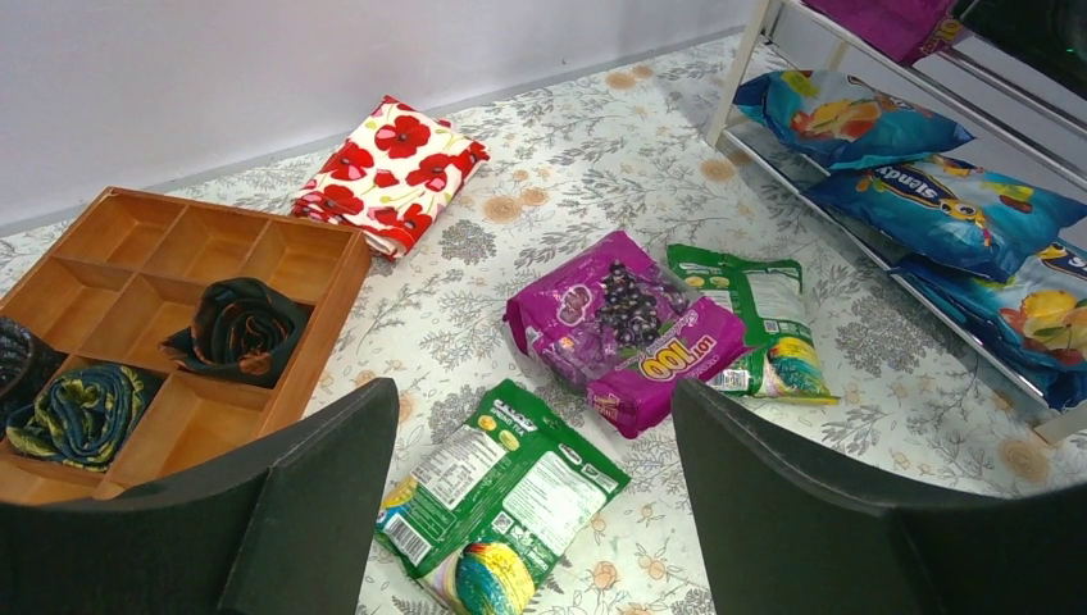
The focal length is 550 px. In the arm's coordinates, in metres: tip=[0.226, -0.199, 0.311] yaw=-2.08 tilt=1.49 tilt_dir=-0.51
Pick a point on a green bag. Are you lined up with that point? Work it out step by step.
Green bag: pixel (485, 515)
Going straight down, the gripper lands at: (519, 576)
Offset right in the picture ≈ -0.026 m
Offset up in the picture ≈ 0.039 m
Picture right, in the arm's axes = (cos(yaw), sin(yaw)) = (cos(-2.08), sin(-2.08)) = (-0.487, -0.873)
Picture up, in the arm's axes = (-sin(yaw), cos(yaw)) = (0.873, -0.487)
Move = offset right × picture right + offset up × picture up = -0.026 × (-0.487, -0.873) + 0.039 × (0.873, -0.487) = (0.047, 0.004) m
New position = tip + move = (0.226, -0.199) + (0.047, 0.004) = (0.273, -0.195) m
Length of the move = √(0.047² + 0.004²) = 0.047 m
Lined up (within 0.02 m)? 0.047 ≥ 0.02, so no
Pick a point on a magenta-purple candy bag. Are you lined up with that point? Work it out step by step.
Magenta-purple candy bag: pixel (609, 320)
Going straight down, the gripper lands at: (519, 576)
Offset right in the picture ≈ 0.068 m
Offset up in the picture ≈ 0.190 m
Picture right, in the arm's axes = (cos(yaw), sin(yaw)) = (cos(-2.08), sin(-2.08)) = (-0.487, -0.873)
Picture up, in the arm's axes = (-sin(yaw), cos(yaw)) = (0.873, -0.487)
Move = offset right × picture right + offset up × picture up = 0.068 × (-0.487, -0.873) + 0.190 × (0.873, -0.487) = (0.133, -0.152) m
New position = tip + move = (0.226, -0.199) + (0.133, -0.152) = (0.359, -0.351) m
Length of the move = √(0.133² + (-0.152)²) = 0.202 m
Lined up (within 0.02 m)? 0.202 ≥ 0.02, so no
